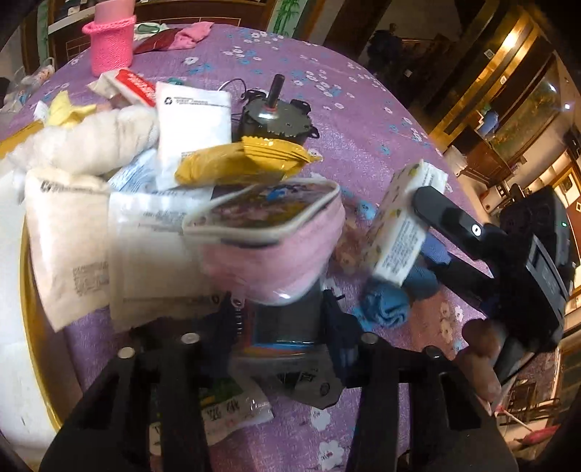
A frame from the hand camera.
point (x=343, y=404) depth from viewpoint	14.0 centimetres.
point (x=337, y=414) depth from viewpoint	13.5 centimetres.
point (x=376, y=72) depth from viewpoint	234.8 centimetres.
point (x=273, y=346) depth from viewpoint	9.3 centimetres.
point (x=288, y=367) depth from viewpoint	9.7 centimetres.
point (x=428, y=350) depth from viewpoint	6.9 centimetres.
